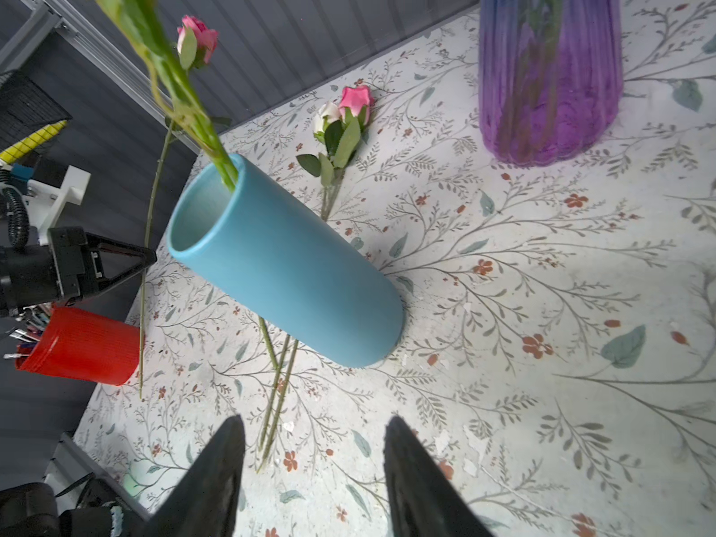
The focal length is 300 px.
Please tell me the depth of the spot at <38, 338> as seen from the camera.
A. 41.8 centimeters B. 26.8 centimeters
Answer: A
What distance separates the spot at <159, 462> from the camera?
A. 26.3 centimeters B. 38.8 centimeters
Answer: B
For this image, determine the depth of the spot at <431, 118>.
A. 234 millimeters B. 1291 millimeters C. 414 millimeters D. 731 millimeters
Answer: C
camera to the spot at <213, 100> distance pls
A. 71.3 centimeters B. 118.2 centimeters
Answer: A
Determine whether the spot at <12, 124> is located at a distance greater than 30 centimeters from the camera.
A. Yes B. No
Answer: A
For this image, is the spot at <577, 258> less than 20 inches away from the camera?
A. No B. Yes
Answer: B
